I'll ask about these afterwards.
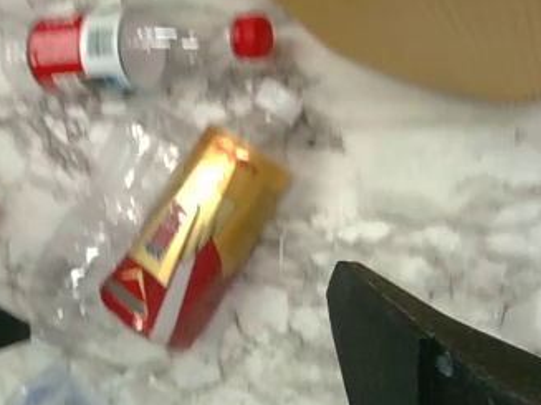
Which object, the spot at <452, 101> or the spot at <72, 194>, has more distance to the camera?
It's the spot at <72, 194>.
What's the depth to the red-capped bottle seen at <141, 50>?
51.3 cm, roughly.
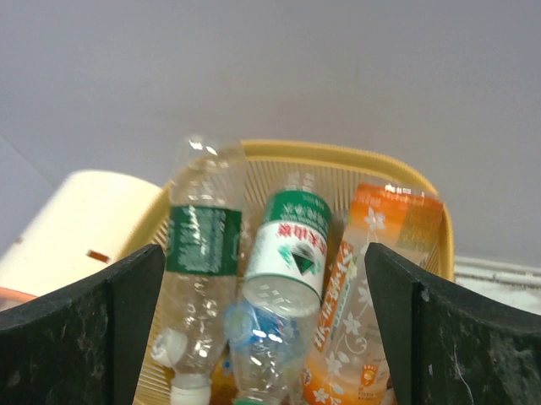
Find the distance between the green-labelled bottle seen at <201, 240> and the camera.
28.7 cm from the camera.
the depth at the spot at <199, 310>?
It's 30.1 cm away.
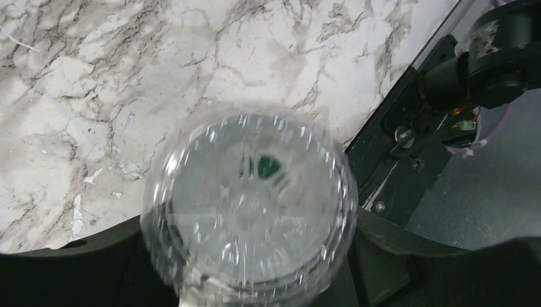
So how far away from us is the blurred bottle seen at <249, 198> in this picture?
Around 9.9 cm.
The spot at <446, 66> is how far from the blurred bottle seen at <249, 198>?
Around 35.5 cm, point to point.
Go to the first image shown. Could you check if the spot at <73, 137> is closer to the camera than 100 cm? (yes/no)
Yes
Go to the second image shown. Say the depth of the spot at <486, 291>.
51.3 cm.
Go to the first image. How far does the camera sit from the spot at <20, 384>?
About 50.8 cm from the camera.
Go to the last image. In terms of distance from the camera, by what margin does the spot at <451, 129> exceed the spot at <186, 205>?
The spot at <451, 129> is 28.2 cm farther back.
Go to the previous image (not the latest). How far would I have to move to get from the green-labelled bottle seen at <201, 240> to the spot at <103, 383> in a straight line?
19.1 cm or so.
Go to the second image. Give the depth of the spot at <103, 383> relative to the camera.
Maybe 9.7 cm.
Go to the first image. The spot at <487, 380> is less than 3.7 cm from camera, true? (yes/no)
No
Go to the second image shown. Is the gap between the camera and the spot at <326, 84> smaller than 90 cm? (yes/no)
Yes
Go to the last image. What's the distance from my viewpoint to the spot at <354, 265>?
Close to 9.3 cm.
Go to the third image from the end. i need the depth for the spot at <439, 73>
About 42.1 cm from the camera.
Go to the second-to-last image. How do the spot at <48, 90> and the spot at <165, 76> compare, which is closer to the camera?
The spot at <165, 76>, I think.
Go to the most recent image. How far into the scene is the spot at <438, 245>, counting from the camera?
7.3 cm.
